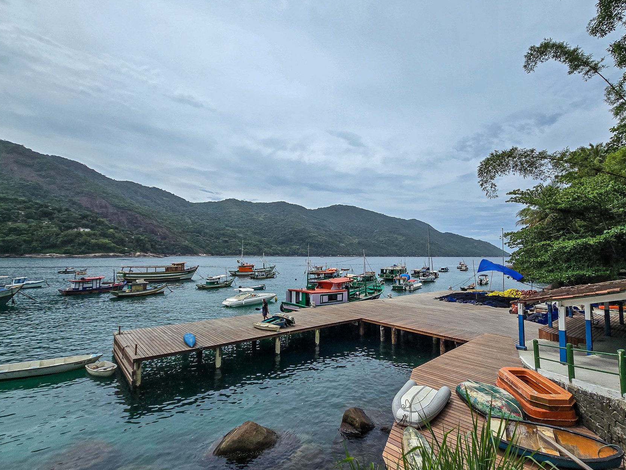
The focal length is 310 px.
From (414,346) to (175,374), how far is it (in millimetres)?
15882

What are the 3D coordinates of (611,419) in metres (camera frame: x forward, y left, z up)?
(8.02, -7.91, -4.89)

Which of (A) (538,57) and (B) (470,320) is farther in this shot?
(B) (470,320)

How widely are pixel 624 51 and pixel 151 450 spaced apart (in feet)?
76.1

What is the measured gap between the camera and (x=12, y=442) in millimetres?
12690

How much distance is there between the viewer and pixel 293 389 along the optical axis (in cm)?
1661

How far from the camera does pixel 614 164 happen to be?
717 inches

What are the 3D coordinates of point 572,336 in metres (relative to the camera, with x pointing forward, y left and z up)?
(13.40, -11.53, -4.49)

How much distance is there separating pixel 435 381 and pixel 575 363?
487 cm

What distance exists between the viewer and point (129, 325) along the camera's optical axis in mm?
30890

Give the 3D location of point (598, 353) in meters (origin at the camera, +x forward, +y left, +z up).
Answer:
(10.52, -10.01, -4.15)

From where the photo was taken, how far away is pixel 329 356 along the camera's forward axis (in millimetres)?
21708

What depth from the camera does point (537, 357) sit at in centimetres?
1082

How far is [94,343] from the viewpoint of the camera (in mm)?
25067

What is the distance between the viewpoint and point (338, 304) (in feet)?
104

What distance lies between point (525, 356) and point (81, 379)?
72.1 feet

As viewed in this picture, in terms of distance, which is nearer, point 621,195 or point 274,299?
point 621,195

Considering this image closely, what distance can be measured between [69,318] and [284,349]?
83.9 feet

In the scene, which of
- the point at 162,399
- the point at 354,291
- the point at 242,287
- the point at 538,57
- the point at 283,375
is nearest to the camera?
the point at 538,57

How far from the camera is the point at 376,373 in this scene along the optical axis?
717 inches

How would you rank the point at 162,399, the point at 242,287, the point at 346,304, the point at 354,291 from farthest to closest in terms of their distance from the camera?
the point at 242,287 > the point at 354,291 > the point at 346,304 > the point at 162,399

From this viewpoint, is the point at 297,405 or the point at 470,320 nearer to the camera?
the point at 297,405

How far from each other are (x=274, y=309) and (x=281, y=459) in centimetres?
2931
